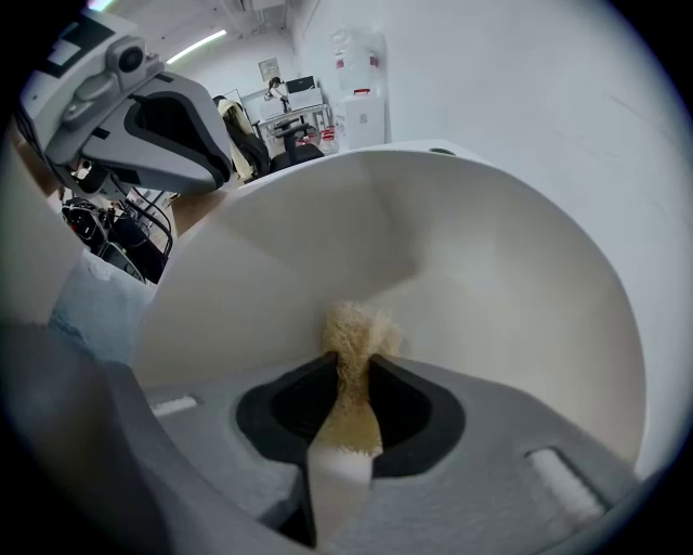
The z-distance from the camera to the sponge seen at 352,331 is 123 millimetres.
Between point 321,152 and point 311,300, the one lying at greater depth is point 321,152.
Along the camera's viewing axis, point 474,168 is 101 millimetres out.
Measured in 3D, the distance from point 321,152 to point 316,268 is 1339 millimetres.
The camera is separated from point 353,348 by 117 millimetres.
The range from the camera to point 255,240 is 114 millimetres.
The z-distance from the camera to point 259,297 is 119 millimetres.
